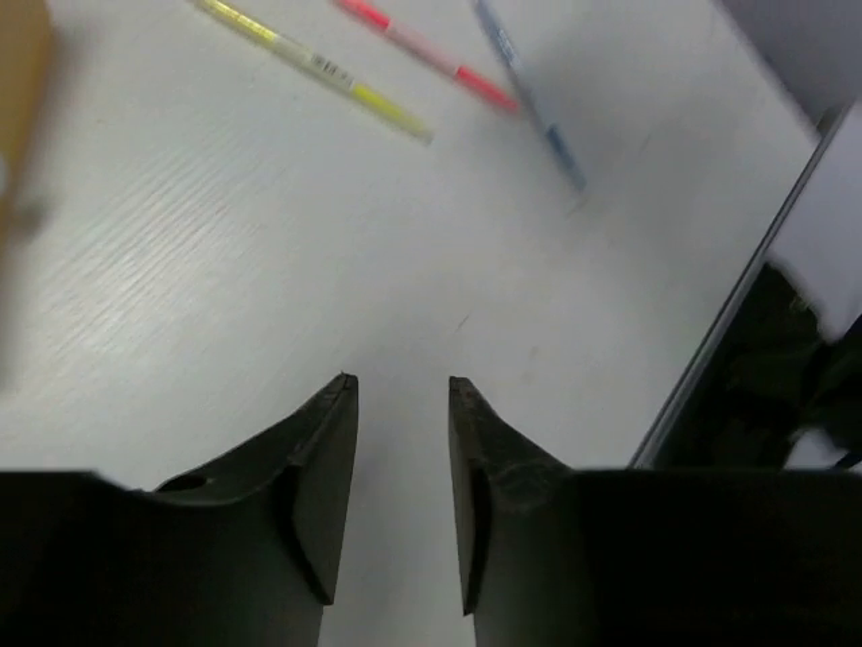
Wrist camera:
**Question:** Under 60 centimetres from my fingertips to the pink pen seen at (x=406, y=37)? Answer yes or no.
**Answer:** Yes.

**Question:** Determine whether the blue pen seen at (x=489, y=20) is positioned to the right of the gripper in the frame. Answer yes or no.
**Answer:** Yes.

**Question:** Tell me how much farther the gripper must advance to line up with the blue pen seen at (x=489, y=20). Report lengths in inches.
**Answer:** ~11.4 inches.

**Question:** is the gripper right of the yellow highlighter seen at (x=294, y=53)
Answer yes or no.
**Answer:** Yes.

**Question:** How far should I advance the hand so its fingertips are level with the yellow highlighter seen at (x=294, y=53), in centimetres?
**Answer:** ~22.0 centimetres.

